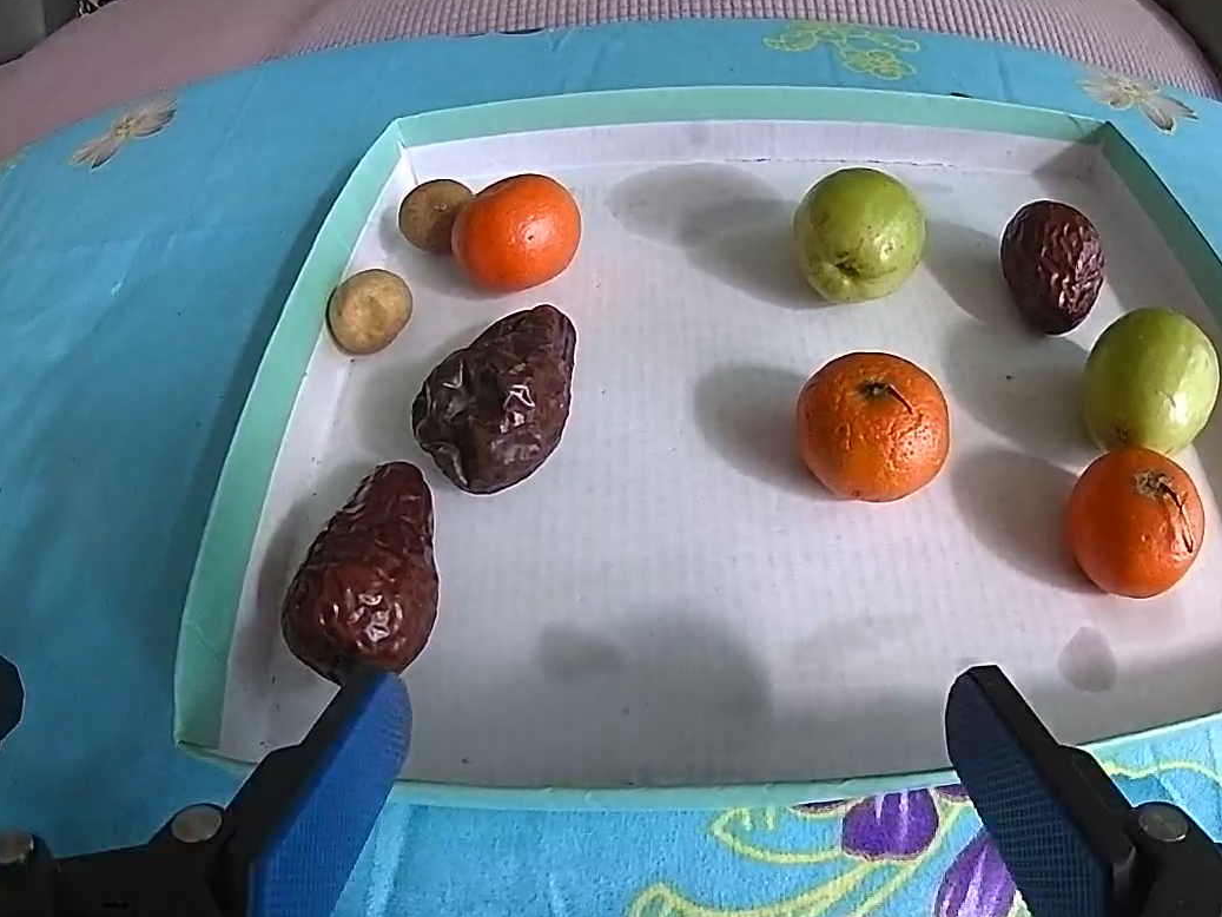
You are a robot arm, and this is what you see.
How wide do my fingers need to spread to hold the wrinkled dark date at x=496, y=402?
Approx. 1.7 inches.
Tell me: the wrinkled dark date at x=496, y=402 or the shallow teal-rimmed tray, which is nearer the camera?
The wrinkled dark date.
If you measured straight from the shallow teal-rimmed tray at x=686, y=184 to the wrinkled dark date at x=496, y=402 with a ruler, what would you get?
Approx. 5.3 inches.
